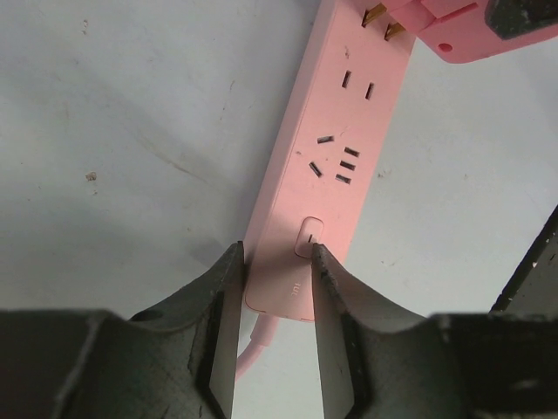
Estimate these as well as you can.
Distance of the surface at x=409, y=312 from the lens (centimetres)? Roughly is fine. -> 8 cm
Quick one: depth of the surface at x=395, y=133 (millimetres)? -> 192 mm
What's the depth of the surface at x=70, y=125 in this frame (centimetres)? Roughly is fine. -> 14 cm
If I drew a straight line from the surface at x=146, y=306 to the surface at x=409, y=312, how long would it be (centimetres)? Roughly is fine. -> 12 cm
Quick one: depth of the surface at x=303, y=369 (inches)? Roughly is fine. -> 7 in
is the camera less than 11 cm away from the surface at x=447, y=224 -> no
